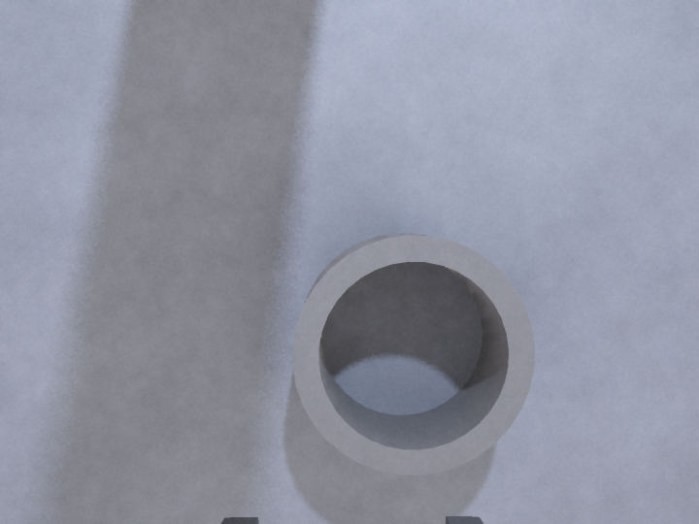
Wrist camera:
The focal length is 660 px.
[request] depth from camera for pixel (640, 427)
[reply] 31.8 cm
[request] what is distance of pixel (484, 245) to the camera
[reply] 31.1 cm
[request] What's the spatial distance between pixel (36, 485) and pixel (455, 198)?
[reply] 23.9 cm
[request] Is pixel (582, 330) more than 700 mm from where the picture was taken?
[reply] no
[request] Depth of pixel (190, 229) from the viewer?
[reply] 30.8 cm
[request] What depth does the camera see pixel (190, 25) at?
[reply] 30.2 cm
